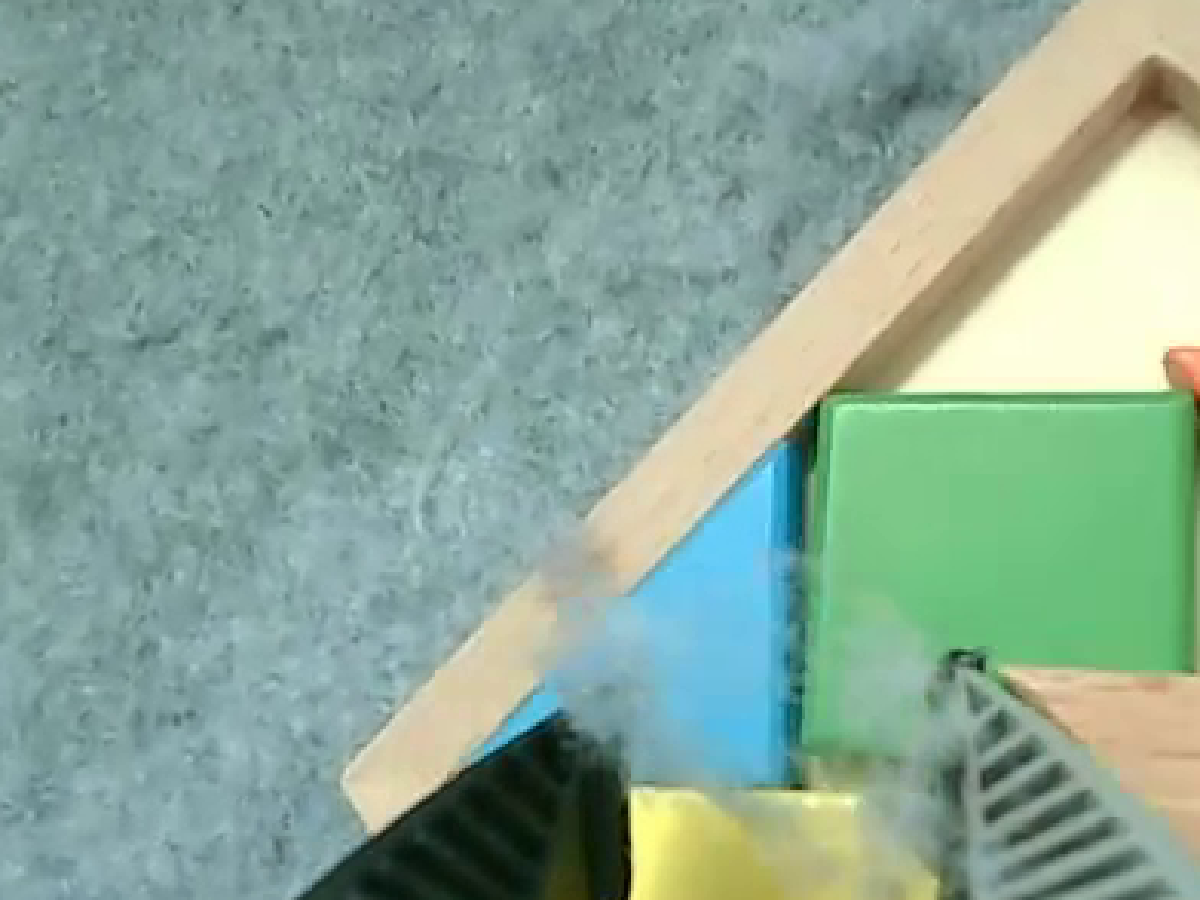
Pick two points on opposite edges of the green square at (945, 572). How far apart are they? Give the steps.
Real size ≈ 3.4 cm
Opposite edges: (809, 572), (1192, 572)
Size in pixels = 1192 - 809 = 383 px
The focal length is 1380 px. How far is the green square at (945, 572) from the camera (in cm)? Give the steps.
Depth = focal length × real size / size in pixels = 1380 × 3.4 / 383 = 12.3 cm
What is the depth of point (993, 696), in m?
0.116
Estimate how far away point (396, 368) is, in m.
0.163
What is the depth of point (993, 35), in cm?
14.9
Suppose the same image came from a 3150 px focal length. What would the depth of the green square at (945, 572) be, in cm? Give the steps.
Depth = focal length × real size / size in pixels = 3150 × 3.4 / 383 = 28.0 cm
